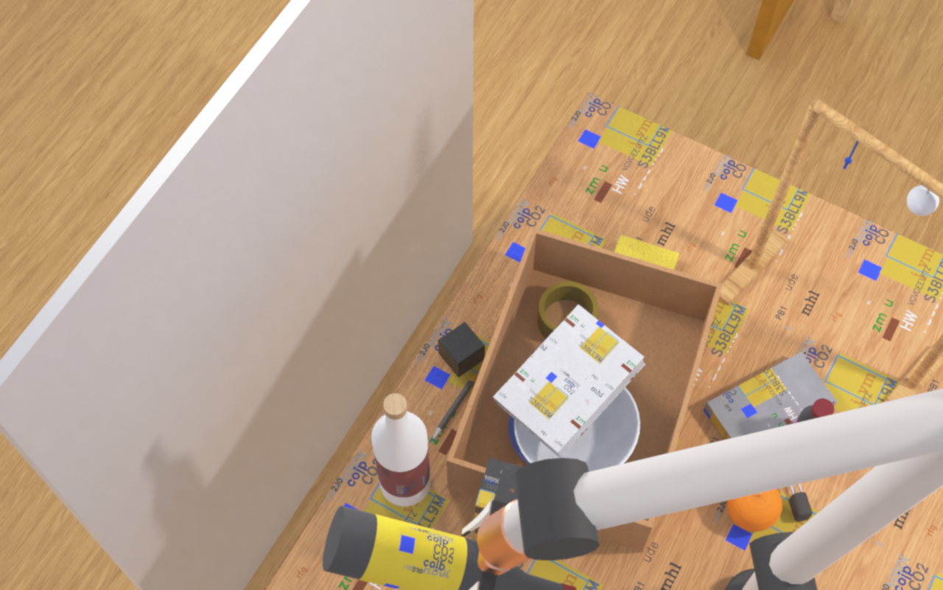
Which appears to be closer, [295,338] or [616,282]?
[616,282]

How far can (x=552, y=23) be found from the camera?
3.29 metres

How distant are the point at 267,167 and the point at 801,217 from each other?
0.90m

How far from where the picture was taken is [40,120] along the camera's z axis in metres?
3.15

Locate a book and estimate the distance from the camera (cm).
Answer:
(569, 380), 188.8 cm

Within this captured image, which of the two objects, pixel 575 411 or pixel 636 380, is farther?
pixel 636 380

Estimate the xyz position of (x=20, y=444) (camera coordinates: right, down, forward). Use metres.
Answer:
(-0.532, 0.176, 1.540)

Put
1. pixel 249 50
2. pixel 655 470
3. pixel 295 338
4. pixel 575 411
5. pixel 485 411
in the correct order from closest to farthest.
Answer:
pixel 655 470
pixel 575 411
pixel 485 411
pixel 295 338
pixel 249 50

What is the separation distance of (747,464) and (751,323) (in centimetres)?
87.2

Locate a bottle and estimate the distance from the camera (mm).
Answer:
(401, 453), 1755 mm

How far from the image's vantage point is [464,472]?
185.5cm

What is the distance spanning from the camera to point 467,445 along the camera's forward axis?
6.428 ft

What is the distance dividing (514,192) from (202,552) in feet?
3.87

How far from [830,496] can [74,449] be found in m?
1.08

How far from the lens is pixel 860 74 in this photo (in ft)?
10.56

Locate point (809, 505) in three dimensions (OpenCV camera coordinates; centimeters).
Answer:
(49.1, 30.6, 190.0)

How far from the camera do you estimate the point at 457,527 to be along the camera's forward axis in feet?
6.29

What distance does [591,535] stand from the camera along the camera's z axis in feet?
4.08

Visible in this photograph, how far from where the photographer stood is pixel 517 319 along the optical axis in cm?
206.9
